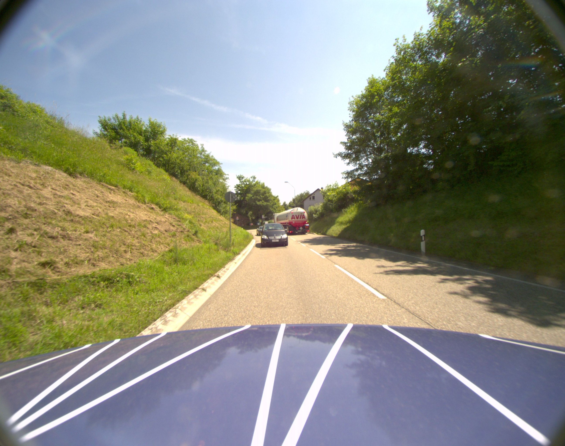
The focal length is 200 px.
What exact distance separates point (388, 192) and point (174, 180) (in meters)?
21.3

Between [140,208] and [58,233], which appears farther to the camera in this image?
[140,208]

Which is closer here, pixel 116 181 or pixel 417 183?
pixel 116 181

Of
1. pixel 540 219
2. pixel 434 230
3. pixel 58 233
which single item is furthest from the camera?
pixel 434 230

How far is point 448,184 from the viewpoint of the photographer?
1228cm

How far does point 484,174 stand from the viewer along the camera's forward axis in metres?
10.6

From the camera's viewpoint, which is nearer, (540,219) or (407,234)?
(540,219)

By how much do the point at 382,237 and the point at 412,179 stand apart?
4.88m

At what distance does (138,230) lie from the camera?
21.4 ft

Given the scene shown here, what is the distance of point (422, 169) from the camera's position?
13.8 meters

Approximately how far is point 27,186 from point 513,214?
14652mm

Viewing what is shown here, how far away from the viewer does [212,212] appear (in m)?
21.1

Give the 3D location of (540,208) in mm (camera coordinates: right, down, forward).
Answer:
(8255, -553, 6370)

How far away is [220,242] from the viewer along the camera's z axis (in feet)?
33.5

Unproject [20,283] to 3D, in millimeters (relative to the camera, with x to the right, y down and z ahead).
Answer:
(-3927, 874, 2964)

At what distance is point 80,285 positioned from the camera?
135 inches

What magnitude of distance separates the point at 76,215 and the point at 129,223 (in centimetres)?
142

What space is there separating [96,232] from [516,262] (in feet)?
38.4

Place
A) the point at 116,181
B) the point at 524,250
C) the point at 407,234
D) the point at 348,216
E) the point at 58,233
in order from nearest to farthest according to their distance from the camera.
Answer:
the point at 58,233 → the point at 524,250 → the point at 116,181 → the point at 407,234 → the point at 348,216

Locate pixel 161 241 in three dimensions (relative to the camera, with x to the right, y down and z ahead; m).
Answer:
(-4.29, 0.56, 6.96)

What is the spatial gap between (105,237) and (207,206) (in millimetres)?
16412

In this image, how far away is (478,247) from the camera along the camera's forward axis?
704cm

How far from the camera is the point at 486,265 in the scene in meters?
6.44
